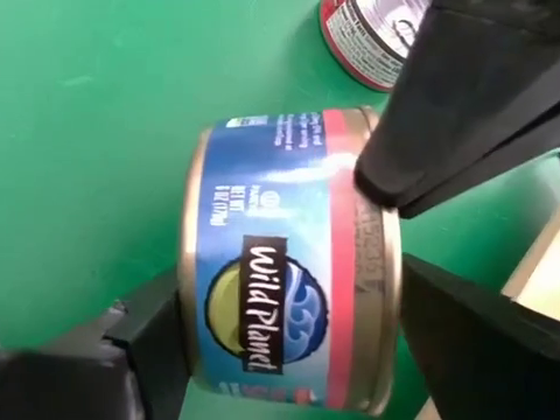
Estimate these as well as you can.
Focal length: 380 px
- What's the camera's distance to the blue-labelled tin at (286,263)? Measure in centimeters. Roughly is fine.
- Depth: 8 centimeters.
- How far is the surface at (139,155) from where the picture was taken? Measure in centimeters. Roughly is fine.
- Around 16 centimeters.
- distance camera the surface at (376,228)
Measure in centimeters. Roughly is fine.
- 8 centimeters or so.
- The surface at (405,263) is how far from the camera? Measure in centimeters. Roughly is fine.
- The depth is 10 centimeters.
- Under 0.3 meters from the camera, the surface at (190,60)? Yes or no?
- yes
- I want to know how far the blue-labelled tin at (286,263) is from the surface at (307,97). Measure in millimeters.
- Straight line: 170 millimeters.
